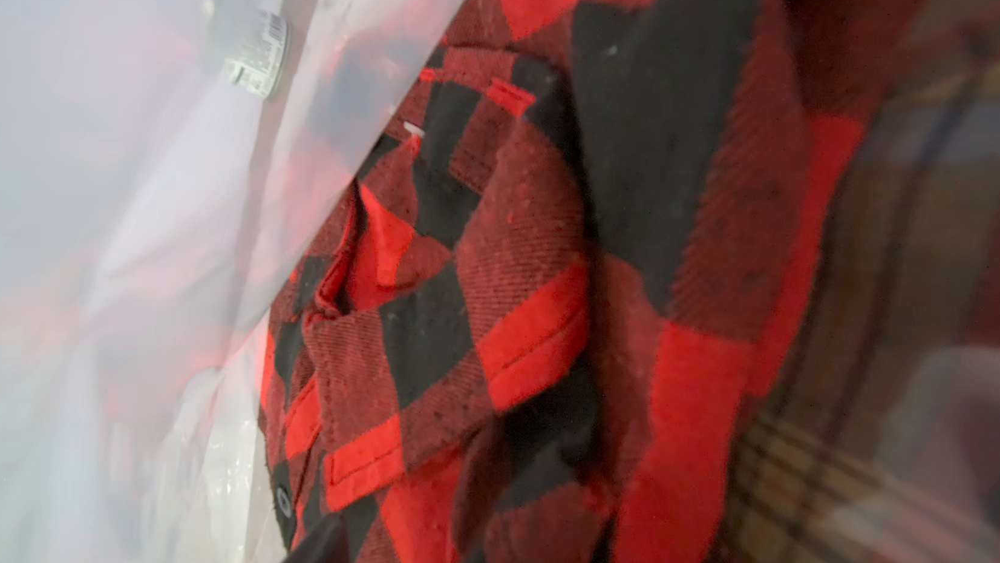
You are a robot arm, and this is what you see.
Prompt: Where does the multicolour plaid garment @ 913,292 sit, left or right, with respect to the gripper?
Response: It's right for the multicolour plaid garment @ 913,292.

